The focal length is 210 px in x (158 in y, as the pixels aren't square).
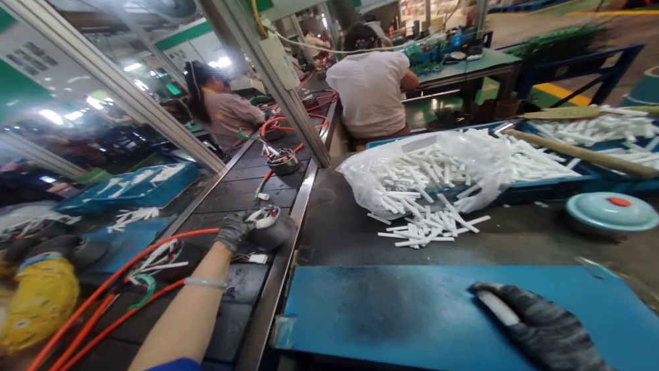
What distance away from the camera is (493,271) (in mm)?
376

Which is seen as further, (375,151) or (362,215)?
(362,215)

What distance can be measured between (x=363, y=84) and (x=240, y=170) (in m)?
0.823

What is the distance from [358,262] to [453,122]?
61.13 inches

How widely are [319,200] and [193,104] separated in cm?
133.3

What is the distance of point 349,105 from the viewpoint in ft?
3.574

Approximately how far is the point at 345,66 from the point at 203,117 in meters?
1.022

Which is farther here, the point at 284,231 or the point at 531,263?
the point at 284,231

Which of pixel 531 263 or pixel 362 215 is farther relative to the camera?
pixel 362 215

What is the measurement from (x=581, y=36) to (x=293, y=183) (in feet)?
4.921

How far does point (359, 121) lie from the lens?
44.78 inches

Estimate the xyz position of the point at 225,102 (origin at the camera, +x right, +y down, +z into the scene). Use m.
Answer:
(-0.633, -0.673, 1.194)

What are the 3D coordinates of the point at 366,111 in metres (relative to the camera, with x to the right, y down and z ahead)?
(0.198, -0.526, 1.065)

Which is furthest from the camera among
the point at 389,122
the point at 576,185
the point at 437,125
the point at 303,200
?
the point at 437,125

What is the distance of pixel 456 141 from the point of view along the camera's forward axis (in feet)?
1.157

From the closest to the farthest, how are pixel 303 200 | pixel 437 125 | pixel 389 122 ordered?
pixel 303 200 < pixel 389 122 < pixel 437 125

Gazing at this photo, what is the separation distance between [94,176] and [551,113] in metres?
2.335

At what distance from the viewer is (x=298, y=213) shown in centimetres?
60.4

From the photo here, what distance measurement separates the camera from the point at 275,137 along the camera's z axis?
1.165 m

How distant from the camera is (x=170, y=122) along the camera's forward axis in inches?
29.86

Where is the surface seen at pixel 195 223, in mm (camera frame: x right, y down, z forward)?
(-474, 173, 740)

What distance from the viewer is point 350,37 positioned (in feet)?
3.134

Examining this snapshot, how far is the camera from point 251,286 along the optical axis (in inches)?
18.88
